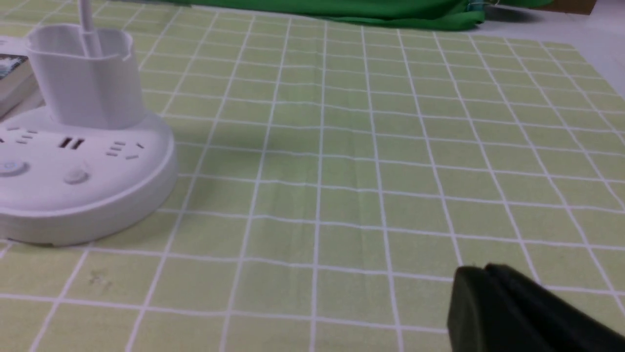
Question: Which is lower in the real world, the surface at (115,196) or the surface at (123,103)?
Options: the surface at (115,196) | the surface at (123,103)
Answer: the surface at (115,196)

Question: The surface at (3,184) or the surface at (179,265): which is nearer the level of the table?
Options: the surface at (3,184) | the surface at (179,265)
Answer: the surface at (179,265)

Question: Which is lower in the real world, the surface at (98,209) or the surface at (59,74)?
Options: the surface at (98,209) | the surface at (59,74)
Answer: the surface at (98,209)

